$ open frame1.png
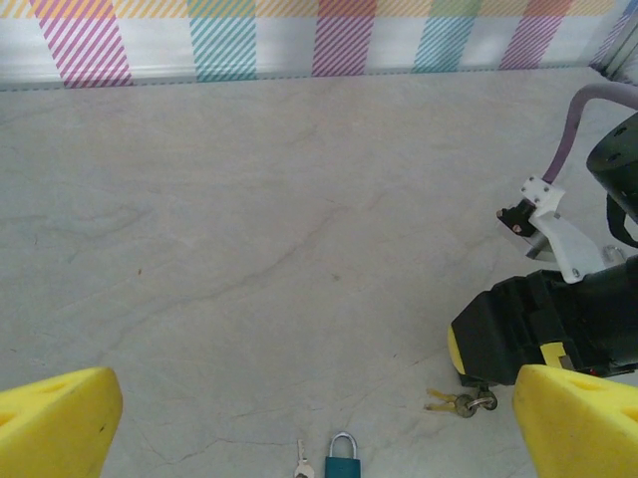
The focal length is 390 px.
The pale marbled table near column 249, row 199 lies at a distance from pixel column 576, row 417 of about 37.8 cm.
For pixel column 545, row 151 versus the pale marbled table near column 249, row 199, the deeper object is pixel column 545, row 151.
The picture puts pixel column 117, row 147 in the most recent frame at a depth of 45.3 cm.
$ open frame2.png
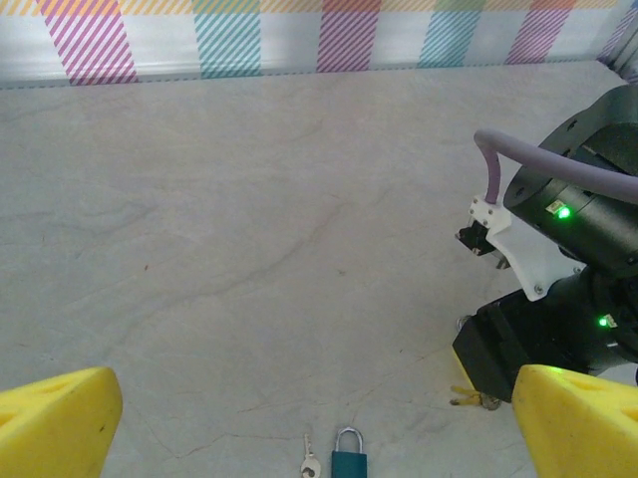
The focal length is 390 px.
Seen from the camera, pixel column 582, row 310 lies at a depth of 21.7 cm.
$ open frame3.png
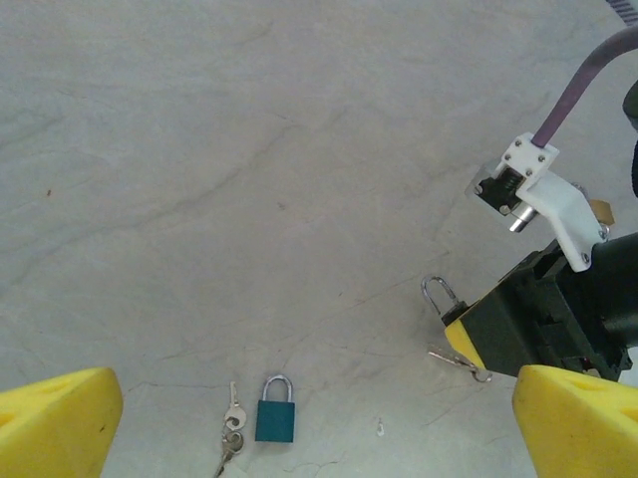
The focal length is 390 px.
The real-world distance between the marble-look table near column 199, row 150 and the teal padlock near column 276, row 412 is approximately 22.2 cm.
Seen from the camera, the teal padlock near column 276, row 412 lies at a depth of 25.4 cm.
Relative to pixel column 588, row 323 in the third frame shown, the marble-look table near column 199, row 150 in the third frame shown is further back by 15.2 cm.
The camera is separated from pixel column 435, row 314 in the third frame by 31.9 cm.
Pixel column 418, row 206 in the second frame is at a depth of 43.8 cm.
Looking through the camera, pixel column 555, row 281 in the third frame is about 19.1 cm away.
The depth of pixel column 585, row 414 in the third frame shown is 7.1 cm.
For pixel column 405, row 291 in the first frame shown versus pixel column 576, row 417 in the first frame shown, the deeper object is pixel column 405, row 291 in the first frame shown.
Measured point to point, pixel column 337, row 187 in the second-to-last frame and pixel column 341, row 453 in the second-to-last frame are 27.3 cm apart.
